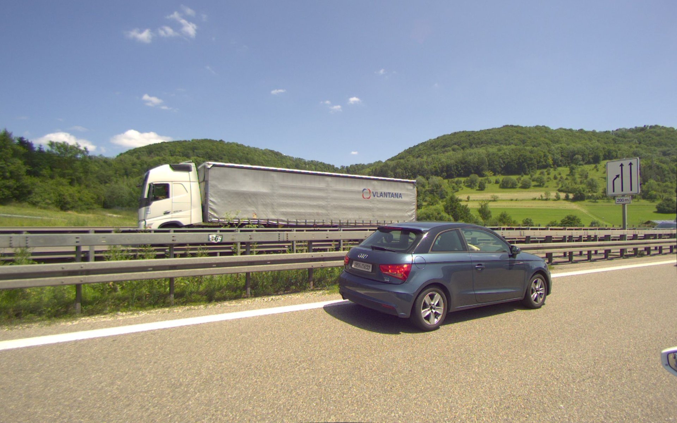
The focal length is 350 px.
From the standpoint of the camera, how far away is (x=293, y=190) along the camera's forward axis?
63.5 feet

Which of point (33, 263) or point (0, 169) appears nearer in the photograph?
point (33, 263)

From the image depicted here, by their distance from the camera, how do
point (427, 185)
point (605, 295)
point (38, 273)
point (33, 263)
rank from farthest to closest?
point (427, 185), point (605, 295), point (33, 263), point (38, 273)

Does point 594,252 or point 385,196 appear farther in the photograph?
point 385,196

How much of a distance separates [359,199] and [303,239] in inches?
564

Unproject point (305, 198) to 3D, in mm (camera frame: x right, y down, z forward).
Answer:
(-2044, -849, 19683)

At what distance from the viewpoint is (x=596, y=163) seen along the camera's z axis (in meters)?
17.0

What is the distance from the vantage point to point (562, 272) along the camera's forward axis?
944 cm

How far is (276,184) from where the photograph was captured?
1879 cm

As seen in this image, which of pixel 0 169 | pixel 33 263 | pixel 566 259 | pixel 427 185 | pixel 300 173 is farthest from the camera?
pixel 0 169

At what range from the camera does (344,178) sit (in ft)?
68.8

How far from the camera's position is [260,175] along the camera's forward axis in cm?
1836

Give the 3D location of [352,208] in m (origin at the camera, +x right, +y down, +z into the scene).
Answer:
(0.69, -0.34, 21.42)

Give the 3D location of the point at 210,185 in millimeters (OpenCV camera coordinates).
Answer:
(-6456, -1358, 17169)

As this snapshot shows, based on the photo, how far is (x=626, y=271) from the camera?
9.70 meters

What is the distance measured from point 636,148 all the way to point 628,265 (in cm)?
779

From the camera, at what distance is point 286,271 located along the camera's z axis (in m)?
7.22

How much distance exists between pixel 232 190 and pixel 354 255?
15.0m

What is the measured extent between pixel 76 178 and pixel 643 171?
70.2m

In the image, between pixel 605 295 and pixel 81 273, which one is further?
pixel 605 295

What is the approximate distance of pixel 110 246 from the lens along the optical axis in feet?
20.2

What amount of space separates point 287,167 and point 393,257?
15460 mm

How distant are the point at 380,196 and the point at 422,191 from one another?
3.68 m
